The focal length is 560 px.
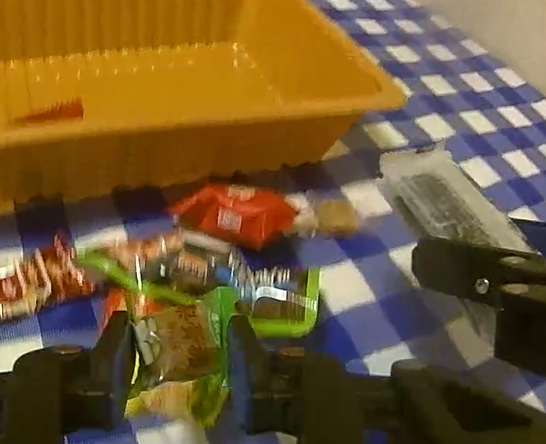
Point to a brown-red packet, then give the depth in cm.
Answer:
[28,287], 23.6 cm

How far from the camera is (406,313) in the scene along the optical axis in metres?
0.28

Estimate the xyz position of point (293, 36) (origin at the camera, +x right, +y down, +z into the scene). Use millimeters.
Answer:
(17, -135, 394)

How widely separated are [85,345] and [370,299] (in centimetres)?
14.4

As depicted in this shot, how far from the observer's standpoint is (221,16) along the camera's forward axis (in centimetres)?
43.1

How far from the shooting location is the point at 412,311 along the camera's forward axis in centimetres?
28.5

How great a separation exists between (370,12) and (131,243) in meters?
0.44

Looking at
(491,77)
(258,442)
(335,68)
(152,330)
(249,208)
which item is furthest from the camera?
(491,77)

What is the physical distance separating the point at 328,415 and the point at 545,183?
1.278 ft

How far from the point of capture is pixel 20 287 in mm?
234

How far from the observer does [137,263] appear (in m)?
0.24

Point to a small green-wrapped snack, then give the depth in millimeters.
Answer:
(179, 349), 139 millimeters

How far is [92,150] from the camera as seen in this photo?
0.26 m

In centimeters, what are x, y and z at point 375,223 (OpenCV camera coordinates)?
(6.1, 0.1, 32.9)

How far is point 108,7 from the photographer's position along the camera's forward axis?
15.21 inches

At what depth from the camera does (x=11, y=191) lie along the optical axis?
0.27 meters

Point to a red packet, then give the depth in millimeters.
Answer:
[233, 215], 273 millimeters

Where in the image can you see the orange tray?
(160, 155)

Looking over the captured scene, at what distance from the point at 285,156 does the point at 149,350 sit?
0.691 ft

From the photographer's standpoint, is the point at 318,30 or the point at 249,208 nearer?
the point at 249,208

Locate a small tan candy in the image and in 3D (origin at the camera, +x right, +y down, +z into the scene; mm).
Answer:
[334,215], at (35, -3, 312)

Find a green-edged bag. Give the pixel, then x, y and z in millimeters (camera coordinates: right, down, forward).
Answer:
(257,293), at (-7, 31, 240)

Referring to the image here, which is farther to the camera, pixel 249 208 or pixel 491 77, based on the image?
pixel 491 77
